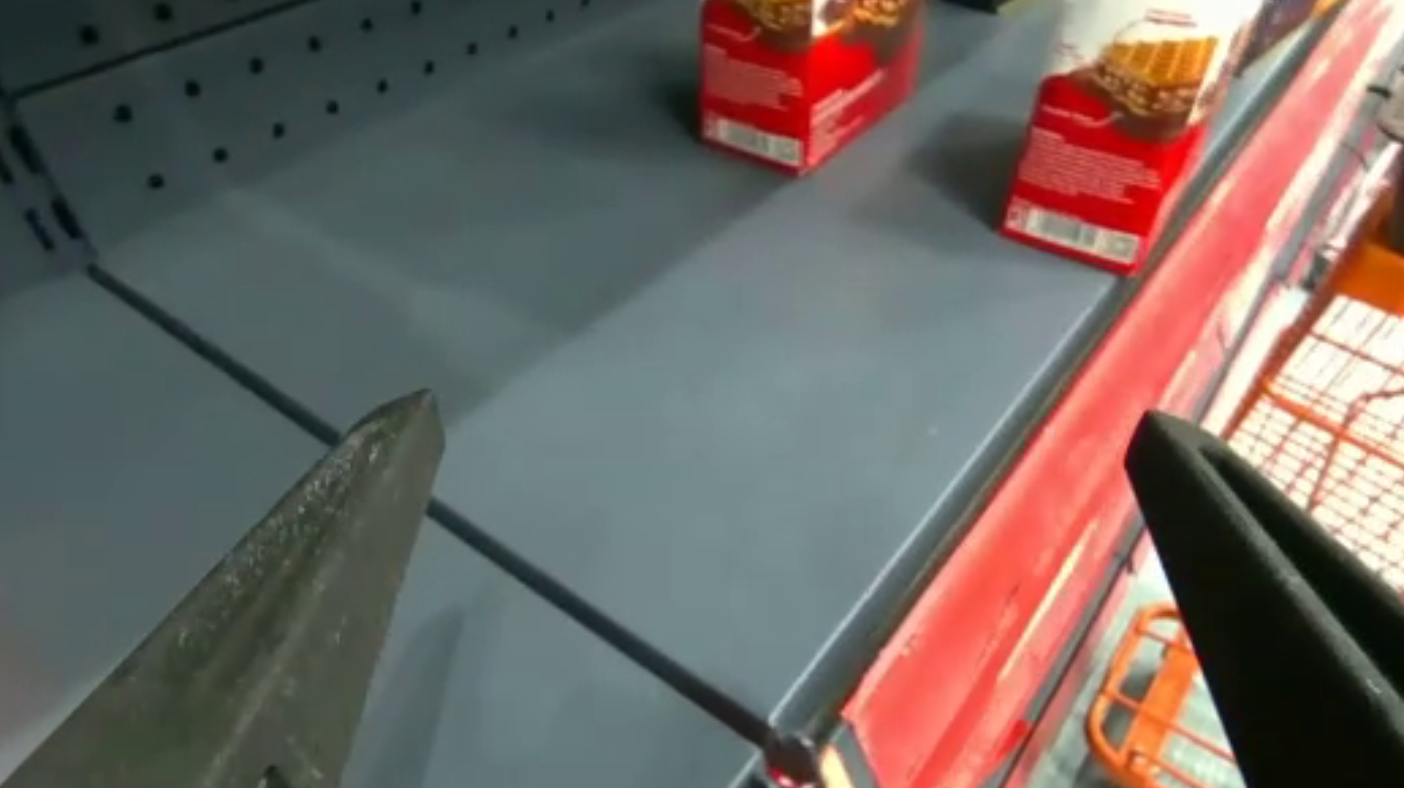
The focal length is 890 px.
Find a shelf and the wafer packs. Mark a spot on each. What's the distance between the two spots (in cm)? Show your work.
Shelf: pixel (658, 362), depth ≈ 25.1 cm
Wafer packs: pixel (1122, 131), depth ≈ 27.5 cm
Difference in the image plane ≈ 16.1 cm
Depth difference = 27.5 − 25.1 = 2.4 cm
Distance = √(difference in the image plane² + depth difference²) = √(16.1² + 2.4²) = 16.3 cm
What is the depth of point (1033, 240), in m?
0.308
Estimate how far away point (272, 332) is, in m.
0.256
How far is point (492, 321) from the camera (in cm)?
25.9
